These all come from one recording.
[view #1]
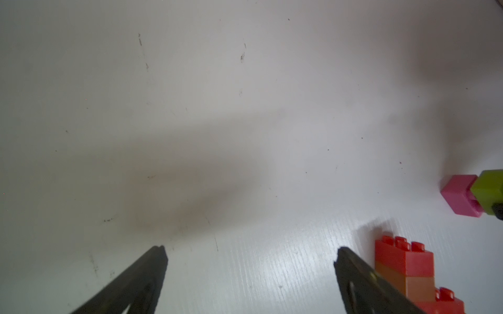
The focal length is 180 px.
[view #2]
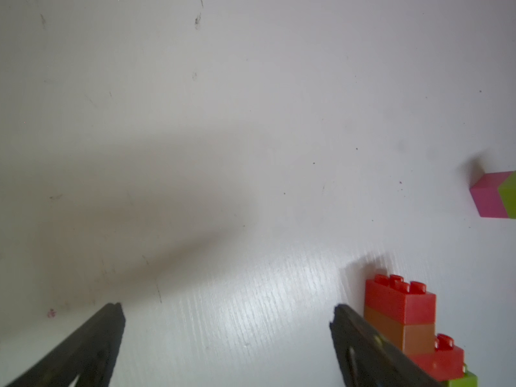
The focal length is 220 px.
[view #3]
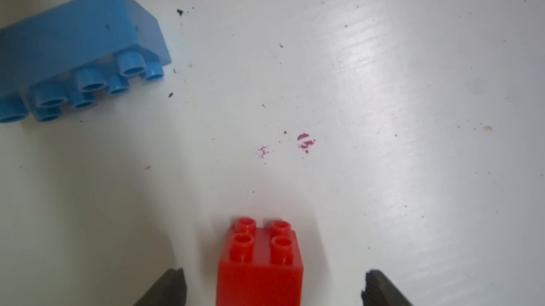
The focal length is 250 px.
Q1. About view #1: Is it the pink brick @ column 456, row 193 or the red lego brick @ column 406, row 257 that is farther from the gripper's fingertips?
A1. pink brick

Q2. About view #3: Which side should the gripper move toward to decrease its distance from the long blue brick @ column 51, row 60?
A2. left

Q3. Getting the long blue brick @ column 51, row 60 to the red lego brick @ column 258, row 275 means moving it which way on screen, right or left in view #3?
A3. right

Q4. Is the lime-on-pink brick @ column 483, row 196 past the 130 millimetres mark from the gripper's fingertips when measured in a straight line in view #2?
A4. Yes.

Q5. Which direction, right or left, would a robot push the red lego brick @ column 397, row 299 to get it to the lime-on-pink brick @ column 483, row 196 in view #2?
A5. right

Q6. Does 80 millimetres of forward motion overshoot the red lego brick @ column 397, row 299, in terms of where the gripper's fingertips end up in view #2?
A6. Yes.

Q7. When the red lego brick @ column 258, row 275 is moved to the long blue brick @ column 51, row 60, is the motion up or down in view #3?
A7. up

